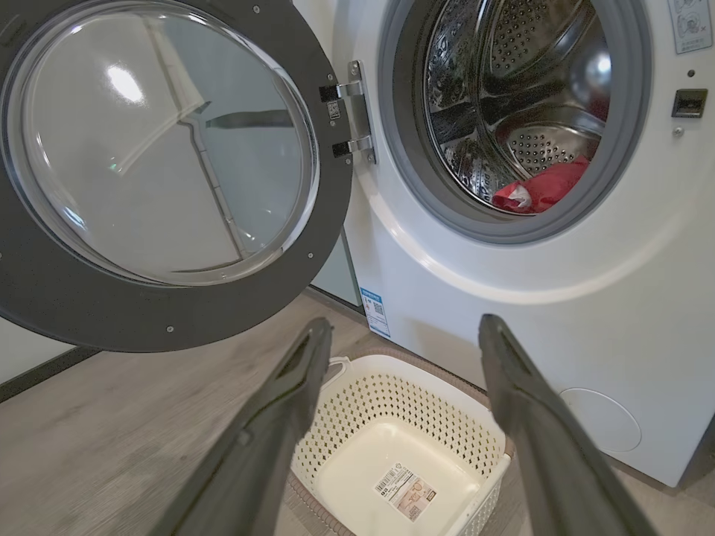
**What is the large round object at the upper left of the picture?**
It is the open glass door of a front-loading washing machine.

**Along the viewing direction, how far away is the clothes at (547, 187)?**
Approx. 52.9 centimetres.

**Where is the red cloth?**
The red cloth is inside the drum of the washing machine.

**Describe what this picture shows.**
A gripper is positioned in front of an open white front-loading washing machine with a red cloth inside its drum and an empty white basket on the floor below.

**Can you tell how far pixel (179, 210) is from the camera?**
Approx. 47.3 centimetres.

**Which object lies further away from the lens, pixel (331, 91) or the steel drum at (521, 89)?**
The steel drum at (521, 89).

